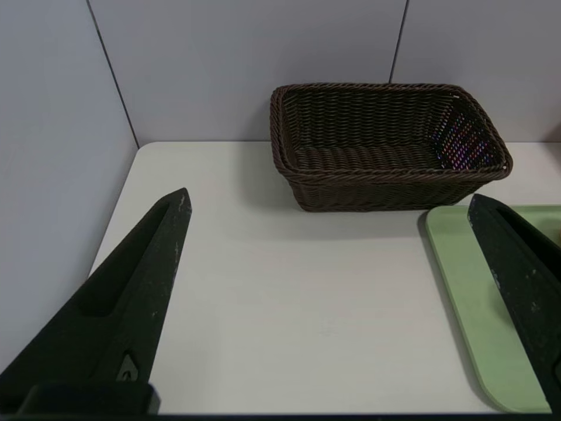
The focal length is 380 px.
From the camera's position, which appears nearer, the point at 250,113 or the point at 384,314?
the point at 384,314

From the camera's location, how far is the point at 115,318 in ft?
0.246

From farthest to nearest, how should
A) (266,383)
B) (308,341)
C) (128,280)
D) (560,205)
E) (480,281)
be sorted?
(560,205) > (480,281) > (308,341) > (266,383) > (128,280)

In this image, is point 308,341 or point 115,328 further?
point 308,341

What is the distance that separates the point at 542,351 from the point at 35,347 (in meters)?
0.106

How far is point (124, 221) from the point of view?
1.687 feet

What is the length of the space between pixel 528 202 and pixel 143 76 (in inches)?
23.11

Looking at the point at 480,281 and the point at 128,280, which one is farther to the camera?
the point at 480,281

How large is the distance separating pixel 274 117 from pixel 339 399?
34.0 cm

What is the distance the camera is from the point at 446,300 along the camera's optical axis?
1.398ft

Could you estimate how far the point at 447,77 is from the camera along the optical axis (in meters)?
0.550

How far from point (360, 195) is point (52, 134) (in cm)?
36.0

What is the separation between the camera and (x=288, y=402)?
0.359 m

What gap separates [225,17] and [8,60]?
0.829 ft

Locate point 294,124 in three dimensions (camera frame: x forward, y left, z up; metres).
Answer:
(0.577, -0.023, 0.131)

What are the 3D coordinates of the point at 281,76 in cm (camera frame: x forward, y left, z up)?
(55.2, -0.3, 19.6)

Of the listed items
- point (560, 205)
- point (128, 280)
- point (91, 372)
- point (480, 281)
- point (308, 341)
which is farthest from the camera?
point (560, 205)

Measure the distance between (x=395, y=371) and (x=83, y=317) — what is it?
1.203 feet

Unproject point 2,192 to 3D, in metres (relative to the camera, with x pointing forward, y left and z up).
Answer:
(0.340, 0.244, 0.016)

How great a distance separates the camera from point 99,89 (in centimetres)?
51.4

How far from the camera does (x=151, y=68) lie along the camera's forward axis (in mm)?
542

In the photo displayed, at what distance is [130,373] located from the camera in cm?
7.9

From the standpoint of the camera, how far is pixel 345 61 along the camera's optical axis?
0.535 metres
